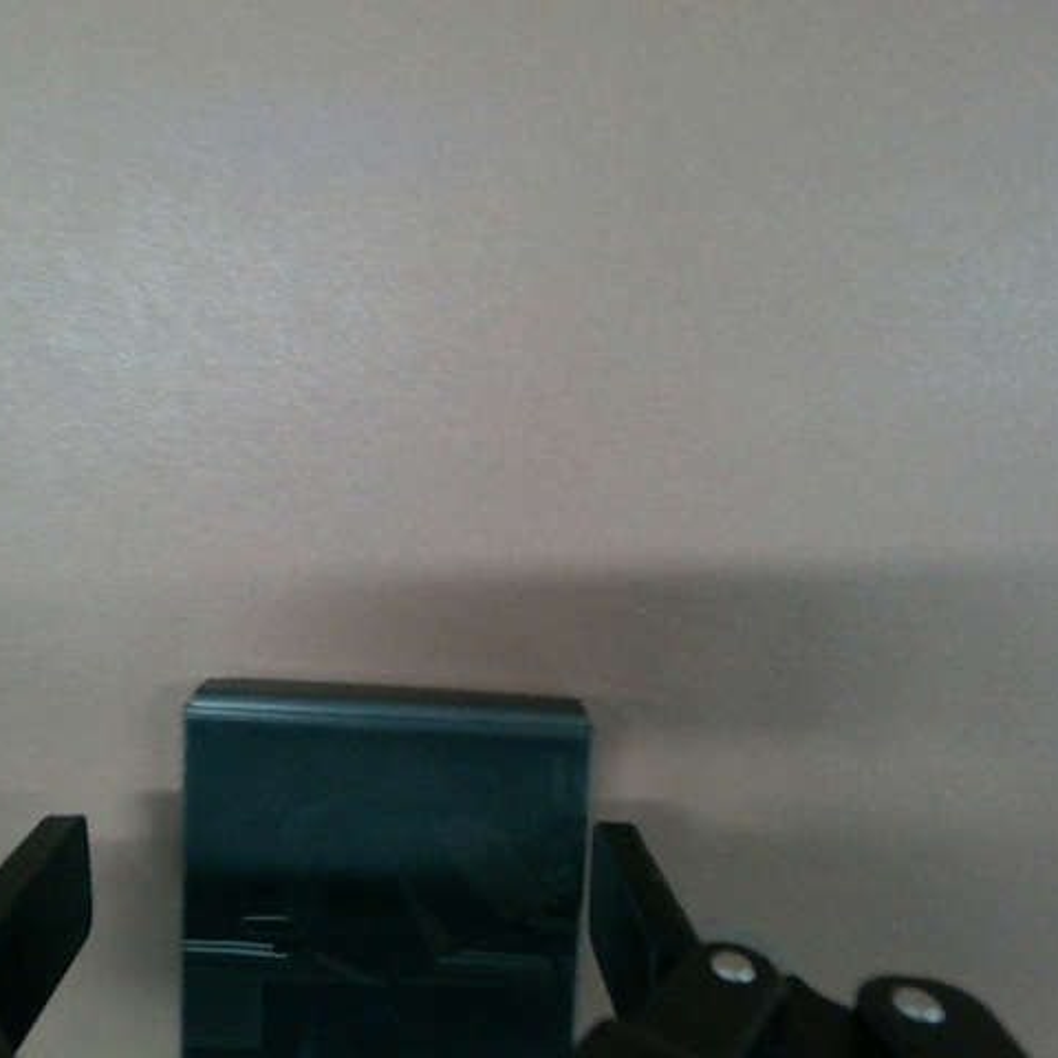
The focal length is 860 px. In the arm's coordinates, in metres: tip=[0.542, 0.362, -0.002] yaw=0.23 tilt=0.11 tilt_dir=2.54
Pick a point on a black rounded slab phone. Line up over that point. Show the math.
Black rounded slab phone: pixel (386, 860)
Where the gripper would land: (348, 842)
Error right in the picture ≈ 0.008 m
Error up in the picture ≈ 0.000 m
Picture right, in the arm's axes = (cos(yaw), sin(yaw)) = (cos(0.23), sin(0.23)) = (0.974, 0.228)
Picture up, in the arm's axes = (-sin(yaw), cos(yaw)) = (-0.228, 0.974)
Move = error right × picture right + error up × picture up = 0.008 × (0.974, 0.228) + 0.000 × (-0.228, 0.974) = (0.008, 0.002) m
New position = tip + move = (0.542, 0.362) + (0.008, 0.002) = (0.550, 0.364) m
Length of the move = √(0.008² + 0.002²) = 0.008 m
Lined up before moving (within 0.02 m)? 0.008 < 0.02, so yes
